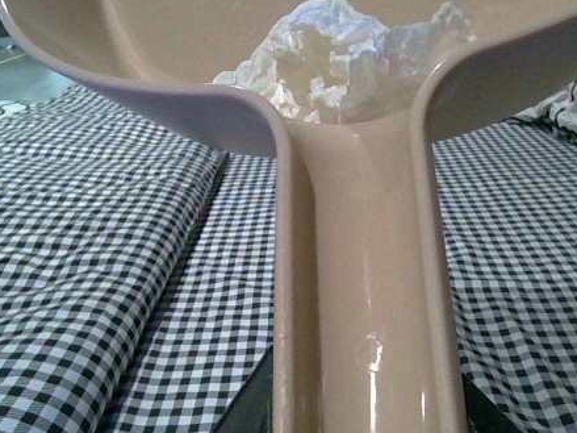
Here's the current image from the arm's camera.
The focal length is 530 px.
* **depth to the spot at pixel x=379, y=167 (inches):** 4.1
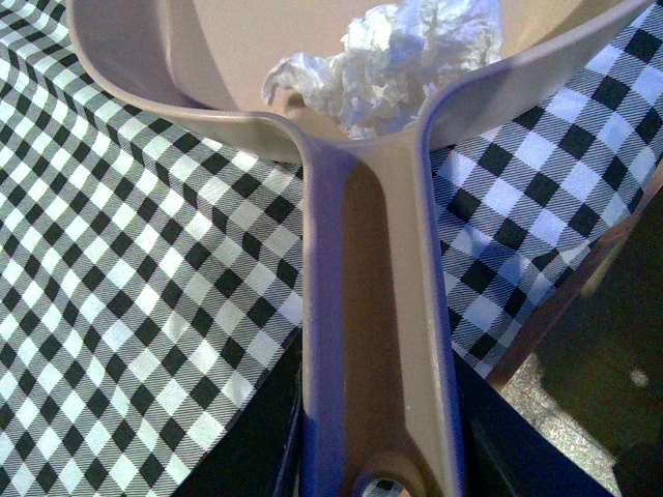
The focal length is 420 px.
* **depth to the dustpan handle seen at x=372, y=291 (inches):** 3.7
